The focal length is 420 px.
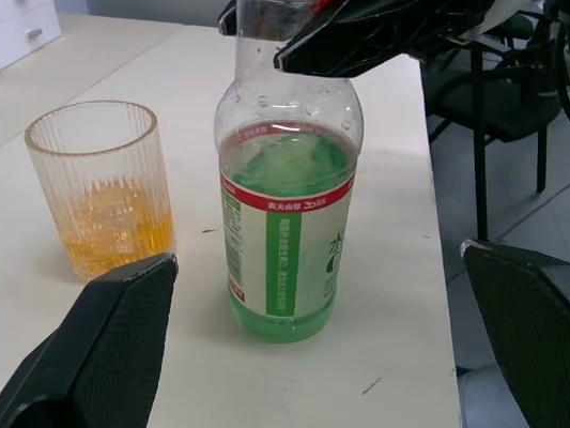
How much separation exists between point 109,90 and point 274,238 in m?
0.397

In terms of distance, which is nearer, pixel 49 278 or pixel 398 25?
pixel 398 25

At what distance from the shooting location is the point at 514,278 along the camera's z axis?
8.0 cm

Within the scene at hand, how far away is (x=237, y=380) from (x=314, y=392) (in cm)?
3.9

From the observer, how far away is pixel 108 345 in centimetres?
6.4

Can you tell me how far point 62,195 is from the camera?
217 mm

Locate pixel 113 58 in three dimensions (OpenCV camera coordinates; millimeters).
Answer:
(-233, -212, 572)

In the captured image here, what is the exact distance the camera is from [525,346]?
3.05 inches

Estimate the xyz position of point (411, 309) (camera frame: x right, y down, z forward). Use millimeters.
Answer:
(75, 57, 251)

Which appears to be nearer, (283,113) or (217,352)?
(283,113)

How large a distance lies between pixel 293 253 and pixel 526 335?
0.119 metres

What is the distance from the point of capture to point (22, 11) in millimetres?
549

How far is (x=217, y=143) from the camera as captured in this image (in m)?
0.176

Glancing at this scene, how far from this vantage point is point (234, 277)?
21.3 cm

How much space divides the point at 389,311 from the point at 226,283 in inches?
3.98

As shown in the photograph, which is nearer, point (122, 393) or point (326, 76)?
point (122, 393)

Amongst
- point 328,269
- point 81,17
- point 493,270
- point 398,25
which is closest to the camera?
point 493,270

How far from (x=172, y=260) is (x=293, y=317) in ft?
0.414

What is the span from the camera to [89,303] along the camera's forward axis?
69mm

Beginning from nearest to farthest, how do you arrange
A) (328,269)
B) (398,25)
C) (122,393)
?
(122,393)
(398,25)
(328,269)

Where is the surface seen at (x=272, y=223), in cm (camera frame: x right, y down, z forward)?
(-0.6, 0.4, 17.9)

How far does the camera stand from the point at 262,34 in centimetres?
14.3

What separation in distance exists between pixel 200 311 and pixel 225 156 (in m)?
0.109
